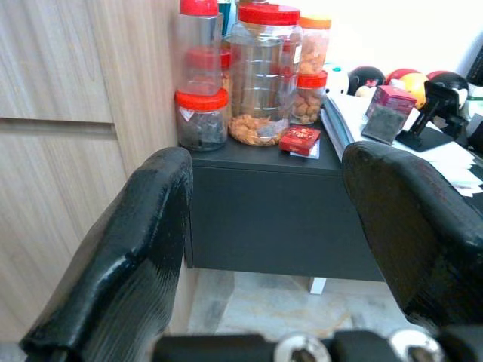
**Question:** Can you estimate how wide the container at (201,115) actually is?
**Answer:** Around 9.5 centimetres.

